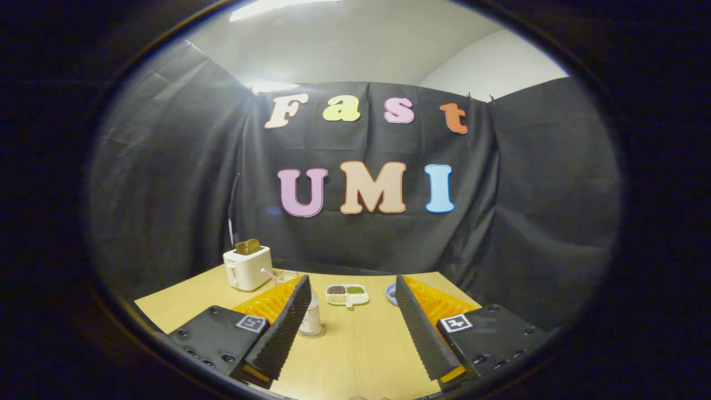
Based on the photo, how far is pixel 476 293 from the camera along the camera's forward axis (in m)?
0.829

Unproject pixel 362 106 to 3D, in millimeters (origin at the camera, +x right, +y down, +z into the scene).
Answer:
(17, -712, 960)

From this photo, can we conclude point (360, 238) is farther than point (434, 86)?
No

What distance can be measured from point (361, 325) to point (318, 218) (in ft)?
2.218

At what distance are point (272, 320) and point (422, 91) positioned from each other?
138.8cm

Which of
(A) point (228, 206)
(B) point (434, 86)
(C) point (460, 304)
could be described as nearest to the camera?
(C) point (460, 304)

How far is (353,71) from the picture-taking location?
3.191 ft

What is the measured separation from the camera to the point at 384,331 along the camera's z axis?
360 millimetres

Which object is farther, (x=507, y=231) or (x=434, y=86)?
(x=434, y=86)

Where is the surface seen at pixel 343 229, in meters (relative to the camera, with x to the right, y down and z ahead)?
(-0.084, 0.131, 0.943)

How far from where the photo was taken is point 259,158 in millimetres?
979

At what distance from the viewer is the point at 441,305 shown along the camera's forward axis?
0.088 metres

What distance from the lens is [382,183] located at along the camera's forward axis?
93.5 cm

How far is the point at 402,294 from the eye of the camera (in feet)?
0.387

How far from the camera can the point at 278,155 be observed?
3.223 feet

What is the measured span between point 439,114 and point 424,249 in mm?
948

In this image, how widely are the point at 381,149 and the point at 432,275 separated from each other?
0.787m

